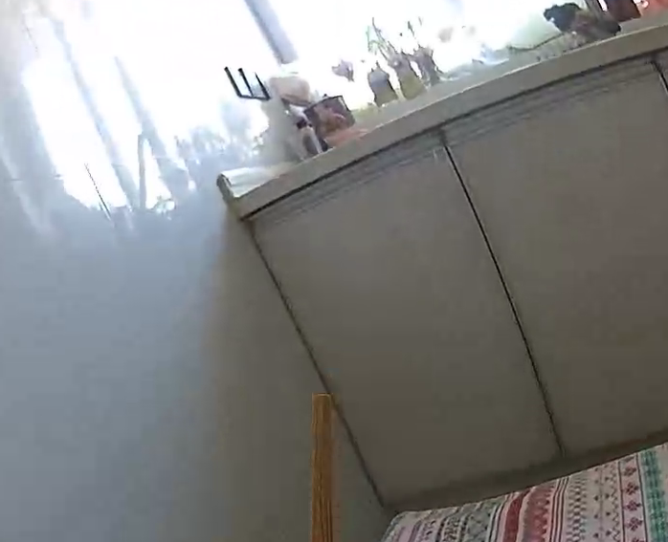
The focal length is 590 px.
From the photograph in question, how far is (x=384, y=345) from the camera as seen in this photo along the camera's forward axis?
1102 mm

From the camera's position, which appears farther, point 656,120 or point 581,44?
point 581,44

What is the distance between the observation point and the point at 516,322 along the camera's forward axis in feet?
3.316

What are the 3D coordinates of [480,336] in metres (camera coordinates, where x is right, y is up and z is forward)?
(0.265, -0.111, 1.036)

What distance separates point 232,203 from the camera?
1111 mm

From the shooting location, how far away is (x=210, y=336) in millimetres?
895

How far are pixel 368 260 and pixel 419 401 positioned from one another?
28.7 centimetres

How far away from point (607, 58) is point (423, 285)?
0.525 m

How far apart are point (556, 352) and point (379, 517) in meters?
0.506

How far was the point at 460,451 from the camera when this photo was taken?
109.8 centimetres

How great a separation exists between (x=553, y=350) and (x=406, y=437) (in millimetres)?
345

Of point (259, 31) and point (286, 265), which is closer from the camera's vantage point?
point (286, 265)

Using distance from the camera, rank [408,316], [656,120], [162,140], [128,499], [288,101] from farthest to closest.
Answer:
[288,101] > [408,316] > [162,140] > [656,120] > [128,499]

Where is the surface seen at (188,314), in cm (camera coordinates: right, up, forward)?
(-21.8, -6.1, 86.5)

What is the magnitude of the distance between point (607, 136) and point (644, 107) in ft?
0.286

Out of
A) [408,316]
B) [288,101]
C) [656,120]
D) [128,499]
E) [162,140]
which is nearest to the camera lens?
[128,499]

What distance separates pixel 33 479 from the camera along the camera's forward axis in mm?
515

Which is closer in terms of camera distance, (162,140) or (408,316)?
(162,140)

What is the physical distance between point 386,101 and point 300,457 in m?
1.019

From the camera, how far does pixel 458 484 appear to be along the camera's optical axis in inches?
43.89

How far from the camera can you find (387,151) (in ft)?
3.350

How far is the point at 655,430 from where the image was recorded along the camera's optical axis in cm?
95.9

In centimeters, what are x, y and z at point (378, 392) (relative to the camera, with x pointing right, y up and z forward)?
(8.7, -23.6, 112.7)
